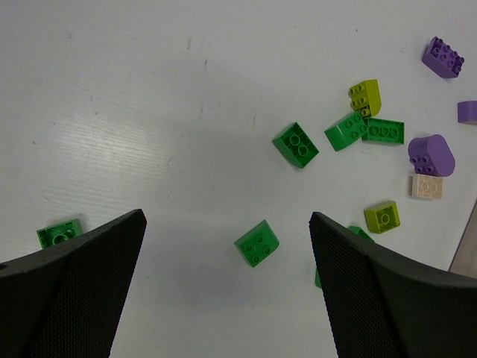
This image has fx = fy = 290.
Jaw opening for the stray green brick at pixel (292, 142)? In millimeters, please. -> around 49mm
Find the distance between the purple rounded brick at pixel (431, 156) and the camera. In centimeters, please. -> around 39.5cm
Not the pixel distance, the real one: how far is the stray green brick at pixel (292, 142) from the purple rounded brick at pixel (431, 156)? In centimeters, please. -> around 20.4cm
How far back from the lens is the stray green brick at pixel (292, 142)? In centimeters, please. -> around 35.2cm
